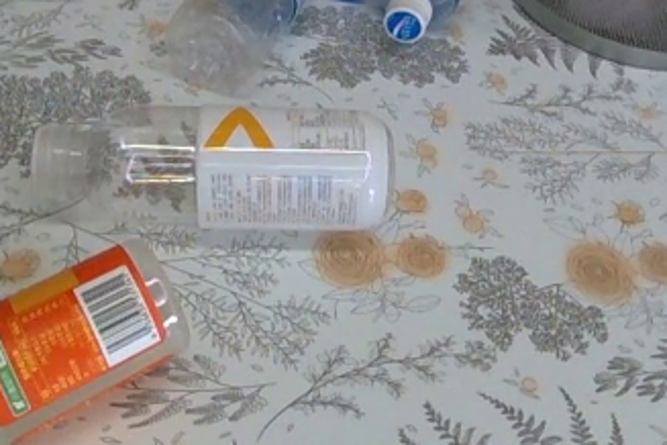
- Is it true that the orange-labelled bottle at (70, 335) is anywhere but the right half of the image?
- yes
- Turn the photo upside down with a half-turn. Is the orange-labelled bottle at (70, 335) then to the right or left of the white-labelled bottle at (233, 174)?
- right
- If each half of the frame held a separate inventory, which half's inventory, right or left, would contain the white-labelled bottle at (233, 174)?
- left
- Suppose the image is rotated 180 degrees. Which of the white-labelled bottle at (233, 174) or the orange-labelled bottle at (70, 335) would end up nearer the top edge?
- the orange-labelled bottle
